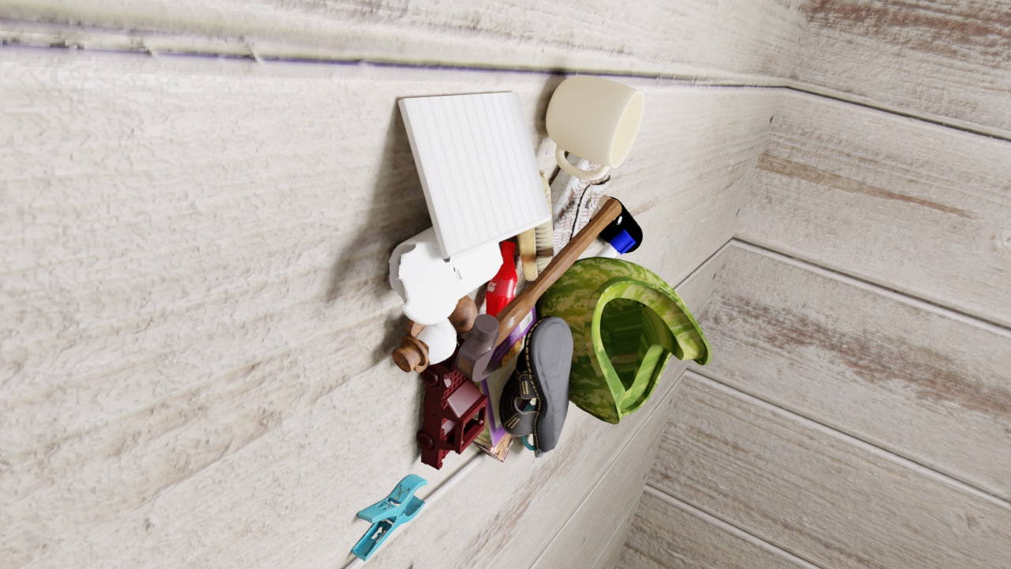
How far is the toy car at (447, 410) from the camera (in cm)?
87.3
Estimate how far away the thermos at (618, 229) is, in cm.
118.0
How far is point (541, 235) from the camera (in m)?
0.87
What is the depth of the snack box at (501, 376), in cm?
97.1
